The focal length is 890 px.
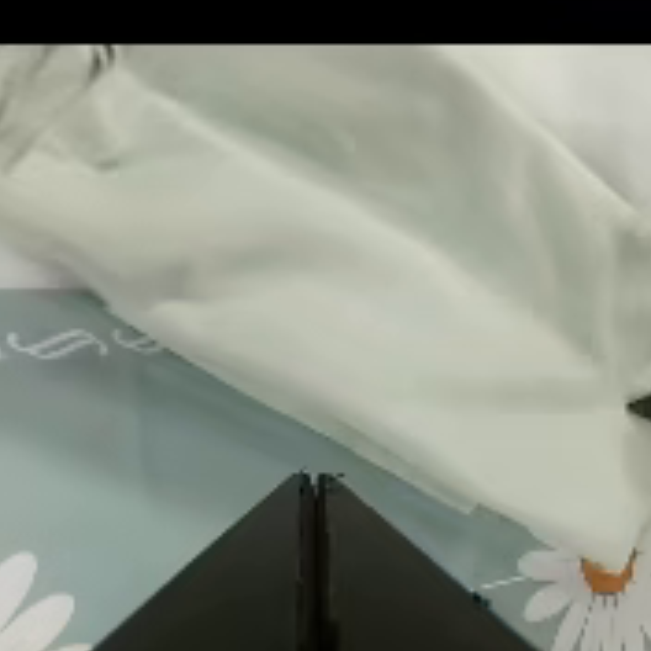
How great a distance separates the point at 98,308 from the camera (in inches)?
11.93

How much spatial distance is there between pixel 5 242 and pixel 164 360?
0.216 ft

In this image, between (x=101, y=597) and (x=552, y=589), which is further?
(x=552, y=589)

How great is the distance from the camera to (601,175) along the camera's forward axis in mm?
446

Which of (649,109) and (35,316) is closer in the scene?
(35,316)

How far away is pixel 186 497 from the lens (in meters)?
0.313

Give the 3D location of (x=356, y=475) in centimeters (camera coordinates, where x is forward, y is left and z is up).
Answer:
(35.2, -1.3, -6.0)

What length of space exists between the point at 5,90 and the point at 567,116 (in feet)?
0.870

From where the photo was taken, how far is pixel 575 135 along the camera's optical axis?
17.22 inches

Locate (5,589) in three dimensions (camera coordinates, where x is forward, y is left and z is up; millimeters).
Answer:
(277, 101, -84)

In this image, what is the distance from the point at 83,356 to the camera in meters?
0.299

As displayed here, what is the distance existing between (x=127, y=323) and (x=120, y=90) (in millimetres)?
80

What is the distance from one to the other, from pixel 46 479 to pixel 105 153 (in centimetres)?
11.1

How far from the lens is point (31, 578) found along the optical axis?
0.282 metres

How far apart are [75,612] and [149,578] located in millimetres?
27

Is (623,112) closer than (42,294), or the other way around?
(42,294)

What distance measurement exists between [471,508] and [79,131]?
21.6 cm

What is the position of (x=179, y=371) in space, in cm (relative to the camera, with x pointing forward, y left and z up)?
(31.7, 5.2, -1.7)

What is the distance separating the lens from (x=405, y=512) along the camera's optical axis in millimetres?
363

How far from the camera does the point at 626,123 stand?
46.0cm

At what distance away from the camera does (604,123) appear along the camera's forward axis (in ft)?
1.478
